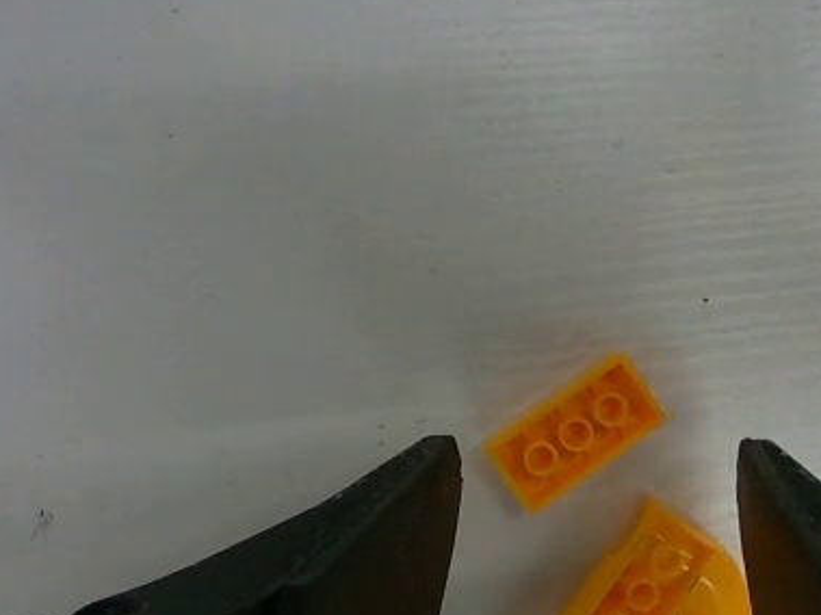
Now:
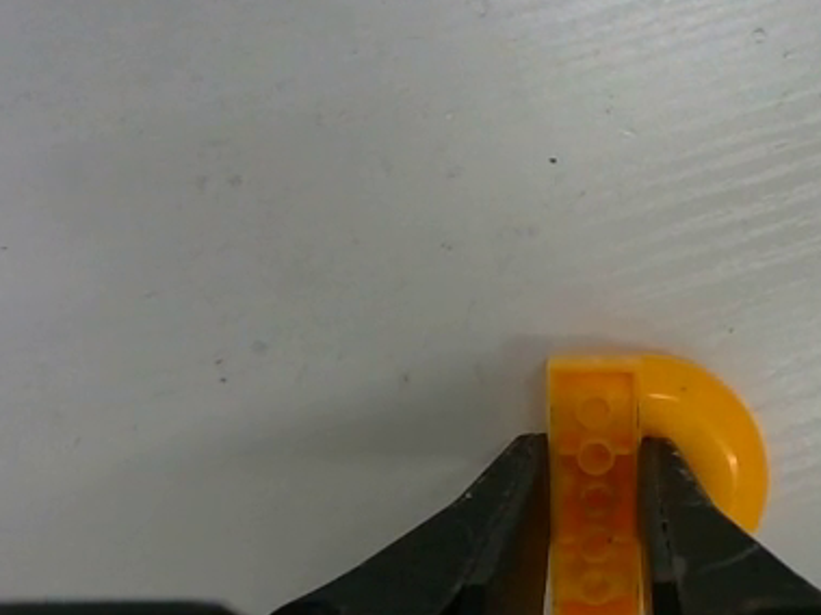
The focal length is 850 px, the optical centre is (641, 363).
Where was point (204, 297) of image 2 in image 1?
[382, 367]
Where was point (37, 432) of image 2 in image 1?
[199, 464]
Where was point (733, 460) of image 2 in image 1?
hidden
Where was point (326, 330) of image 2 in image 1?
[483, 413]
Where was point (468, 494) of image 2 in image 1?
on the gripper
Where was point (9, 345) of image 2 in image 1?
[195, 382]
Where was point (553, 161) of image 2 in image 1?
[705, 301]
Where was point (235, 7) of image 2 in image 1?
[467, 129]
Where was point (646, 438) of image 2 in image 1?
moved
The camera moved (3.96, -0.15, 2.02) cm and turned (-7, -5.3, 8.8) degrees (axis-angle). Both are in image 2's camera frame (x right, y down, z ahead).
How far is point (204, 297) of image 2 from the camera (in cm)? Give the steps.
Same point in image 1: (382, 367)
Lens distortion: small
With the camera's turn undone = (382, 367) rotated by (7, 5.3, -8.8) degrees = (460, 297)
Parallax in x = 460 - 204 = 256 px
Pixels from centre = 460 - 641 = -181 px
Depth = (focal length * move right - pixels from centre * move ahead) / parallax = (850 * 3.96 - (-181) * 2.02) / 256 = (3366 - (-365.62)) / 256 = 3731.62 / 256 = 14.6 cm
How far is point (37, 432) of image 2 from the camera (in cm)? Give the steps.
Same point in image 1: (199, 464)
Lens distortion: small
With the camera's turn undone = (199, 464) rotated by (7, 5.3, -8.8) degrees = (310, 415)
Parallax in x = 310 - 37 = 273 px
Pixels from centre = 310 - 641 = -331 px
Depth = (focal length * move right - pixels from centre * move ahead) / parallax = (850 * 3.96 - (-331) * 2.02) / 273 = (3366 - (-668.62)) / 273 = 4034.62 / 273 = 14.8 cm
